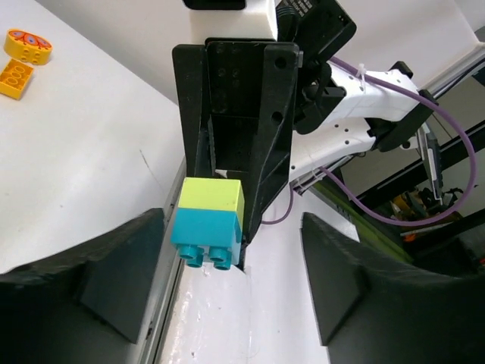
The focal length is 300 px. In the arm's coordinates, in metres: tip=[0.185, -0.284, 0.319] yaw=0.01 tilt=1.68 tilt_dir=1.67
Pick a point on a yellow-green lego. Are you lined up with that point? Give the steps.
Yellow-green lego: pixel (204, 193)
Where the gripper would land, going straight down: (225, 221)
Error right in the picture ≈ -0.012 m
Error up in the picture ≈ 0.016 m
Picture right, in the arm's axes = (cos(yaw), sin(yaw)) = (cos(0.01), sin(0.01)) = (1.000, 0.010)
Picture up, in the arm's axes = (-sin(yaw), cos(yaw)) = (-0.010, 1.000)
Move = error right · picture right + error up · picture up = -0.012 · (1.000, 0.010) + 0.016 · (-0.010, 1.000) = (-0.012, 0.016) m
Goal = tip + move = (0.185, -0.284) + (-0.012, 0.016) = (0.173, -0.268) m
Distance to move = √((-0.012)² + 0.016²) = 0.02000 m
Lined up (within 0.02 m)? 0.02000 ≥ 0.02, so no
